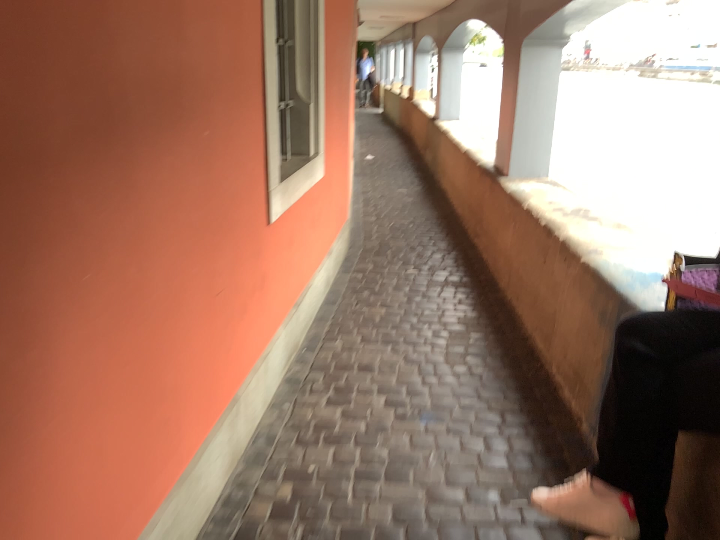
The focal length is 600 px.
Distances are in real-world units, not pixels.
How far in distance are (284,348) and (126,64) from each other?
1730 mm

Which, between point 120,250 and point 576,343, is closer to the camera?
point 120,250

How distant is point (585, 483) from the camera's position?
1.49 metres

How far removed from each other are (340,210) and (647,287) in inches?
97.4

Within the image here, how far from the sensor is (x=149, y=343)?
1.45 metres

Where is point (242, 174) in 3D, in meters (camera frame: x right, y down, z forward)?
(-0.38, -0.33, 2.04)

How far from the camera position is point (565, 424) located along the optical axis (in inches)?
93.2

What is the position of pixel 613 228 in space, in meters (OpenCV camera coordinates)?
(1.23, -0.20, 2.87)

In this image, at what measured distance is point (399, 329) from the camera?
10.6ft

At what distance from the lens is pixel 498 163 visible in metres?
4.03

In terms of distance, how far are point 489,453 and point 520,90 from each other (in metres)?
2.47

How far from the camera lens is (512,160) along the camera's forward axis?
157 inches

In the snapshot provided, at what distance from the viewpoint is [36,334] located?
39.6 inches

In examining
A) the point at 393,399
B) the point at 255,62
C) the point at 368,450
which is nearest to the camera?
the point at 255,62

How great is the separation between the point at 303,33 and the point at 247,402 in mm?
1801

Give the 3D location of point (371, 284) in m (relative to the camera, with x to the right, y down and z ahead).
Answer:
(0.11, 0.09, 3.88)

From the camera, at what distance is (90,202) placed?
114 cm

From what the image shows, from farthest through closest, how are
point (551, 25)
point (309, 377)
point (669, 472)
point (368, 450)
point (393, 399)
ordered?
point (551, 25) → point (309, 377) → point (393, 399) → point (368, 450) → point (669, 472)

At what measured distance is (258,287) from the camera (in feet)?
7.69

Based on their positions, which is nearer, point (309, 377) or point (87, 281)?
point (87, 281)

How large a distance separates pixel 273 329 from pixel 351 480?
79 cm

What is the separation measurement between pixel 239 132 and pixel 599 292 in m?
1.39

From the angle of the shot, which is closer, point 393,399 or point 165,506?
point 165,506
